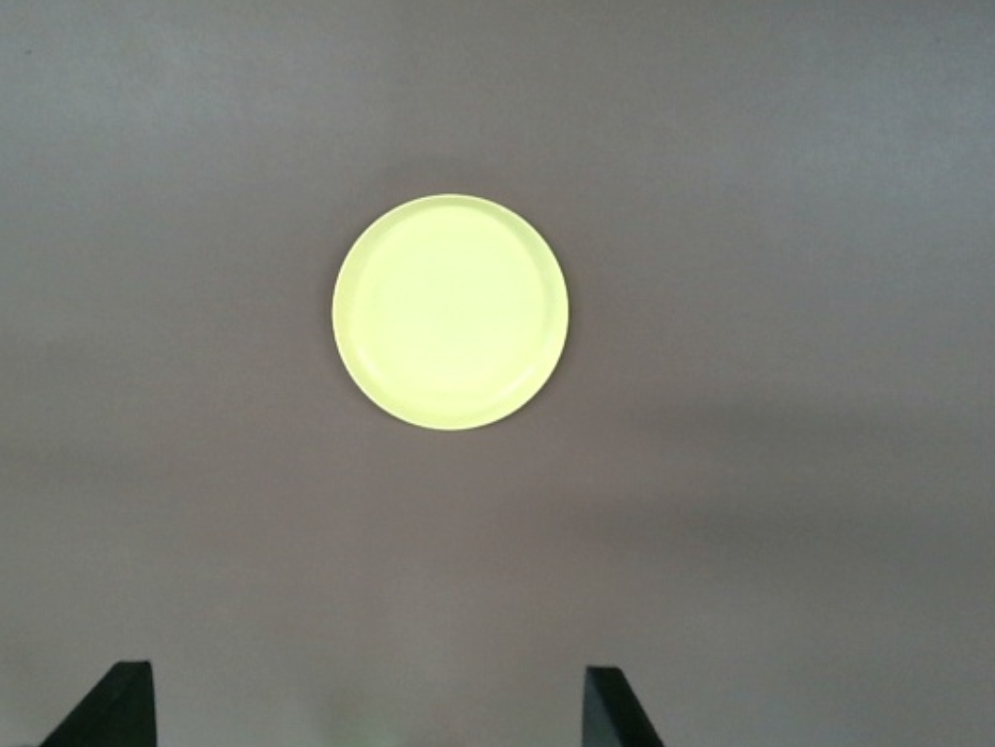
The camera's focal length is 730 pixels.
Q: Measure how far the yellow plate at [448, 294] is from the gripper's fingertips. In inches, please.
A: ~17.5 inches
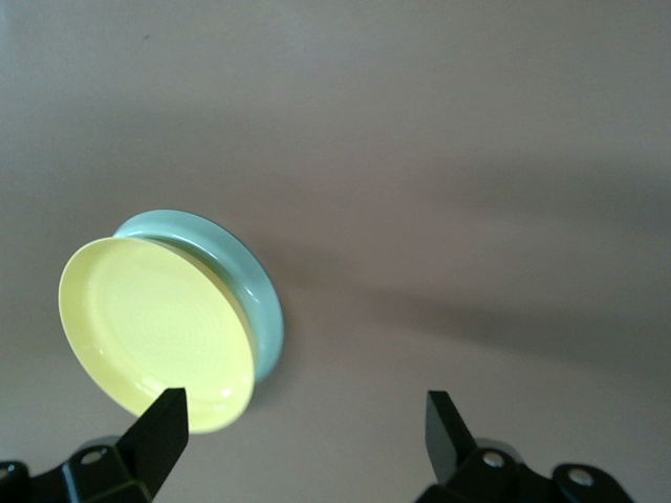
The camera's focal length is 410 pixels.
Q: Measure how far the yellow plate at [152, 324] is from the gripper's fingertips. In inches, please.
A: ~9.3 inches
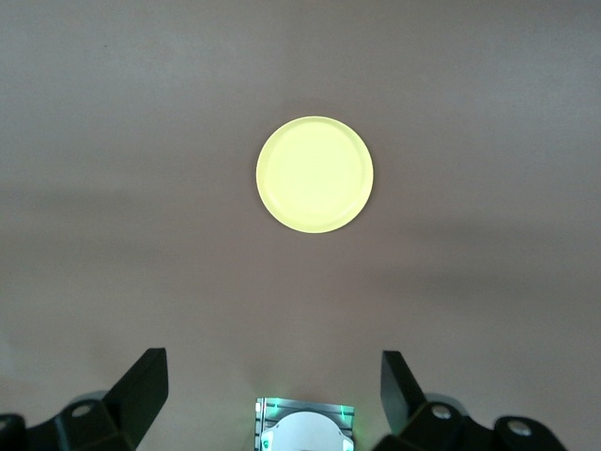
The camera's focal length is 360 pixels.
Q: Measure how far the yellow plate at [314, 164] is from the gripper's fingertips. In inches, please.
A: ~17.7 inches
